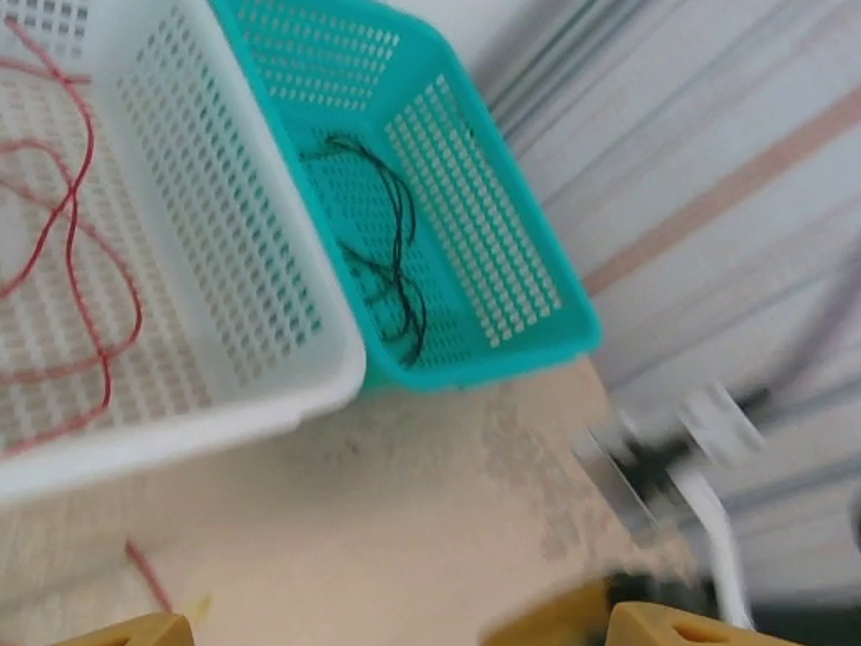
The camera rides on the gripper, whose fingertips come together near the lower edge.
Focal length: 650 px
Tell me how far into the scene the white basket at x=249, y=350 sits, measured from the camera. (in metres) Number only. 0.412
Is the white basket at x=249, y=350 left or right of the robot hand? left
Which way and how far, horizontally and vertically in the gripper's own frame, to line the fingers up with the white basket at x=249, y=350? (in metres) 0.091 left and 0.082 down
